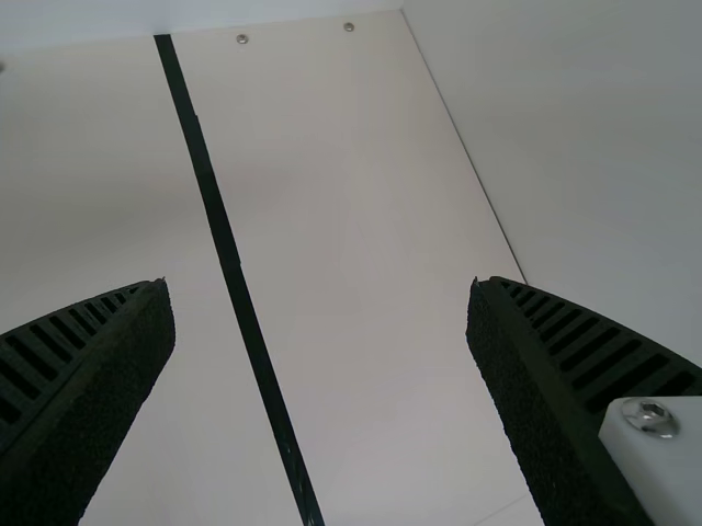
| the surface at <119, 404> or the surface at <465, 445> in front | The surface at <119, 404> |
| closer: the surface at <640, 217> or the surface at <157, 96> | The surface at <640, 217> |
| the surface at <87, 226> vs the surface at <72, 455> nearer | The surface at <72, 455> |
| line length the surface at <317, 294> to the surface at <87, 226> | 23 cm |
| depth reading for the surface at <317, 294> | 44 cm |
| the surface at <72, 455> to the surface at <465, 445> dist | 42 cm |
